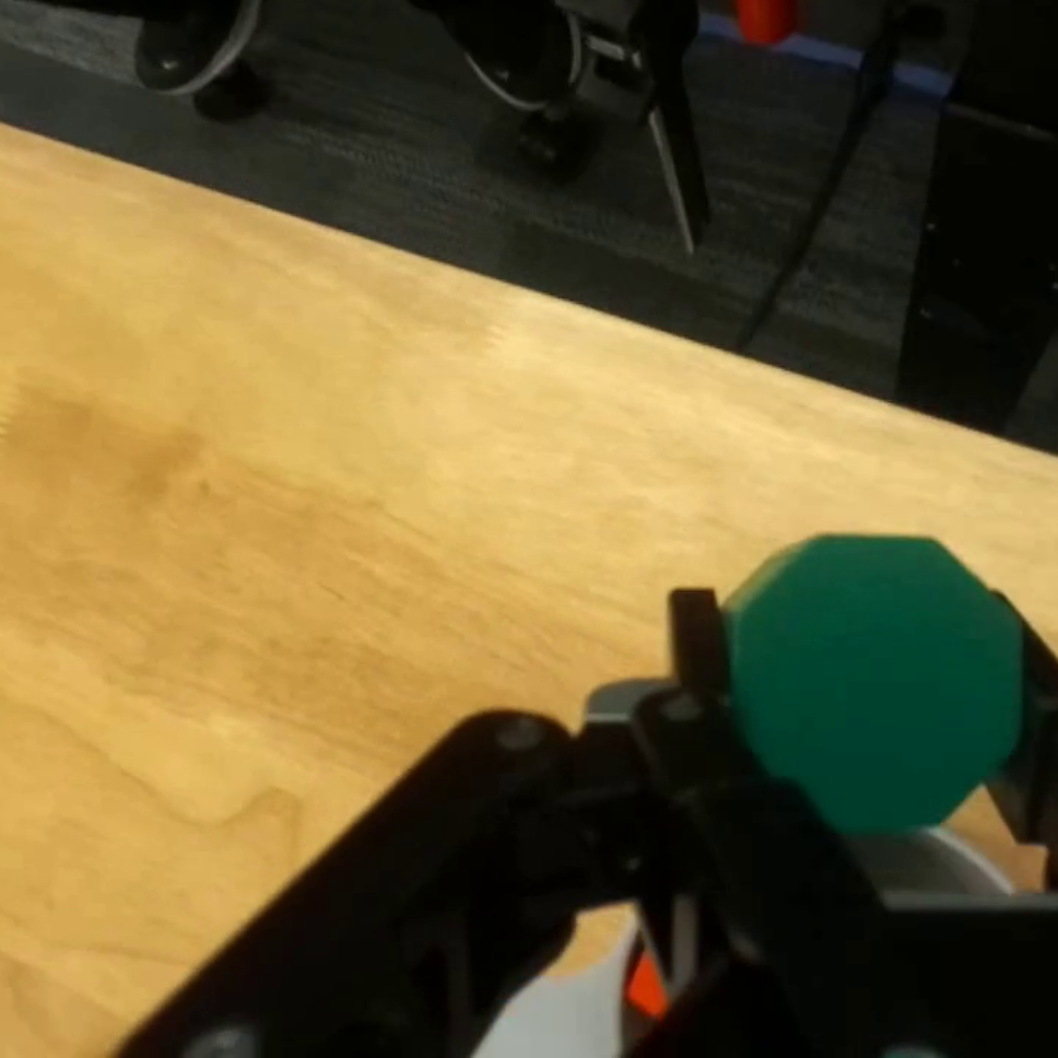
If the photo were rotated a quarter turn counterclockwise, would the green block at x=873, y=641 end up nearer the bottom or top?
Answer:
Top.
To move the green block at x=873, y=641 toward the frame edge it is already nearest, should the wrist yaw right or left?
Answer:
Left.
